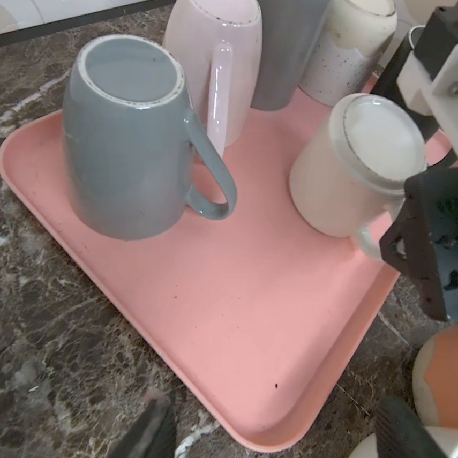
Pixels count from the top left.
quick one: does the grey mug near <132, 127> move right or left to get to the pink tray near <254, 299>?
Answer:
Right
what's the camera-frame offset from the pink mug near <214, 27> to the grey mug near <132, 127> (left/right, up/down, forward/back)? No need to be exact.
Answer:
Left by 1 inch, down by 3 inches, back by 2 inches
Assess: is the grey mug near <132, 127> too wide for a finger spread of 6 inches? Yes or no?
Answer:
No
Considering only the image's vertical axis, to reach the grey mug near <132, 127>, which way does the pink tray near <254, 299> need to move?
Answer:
Up
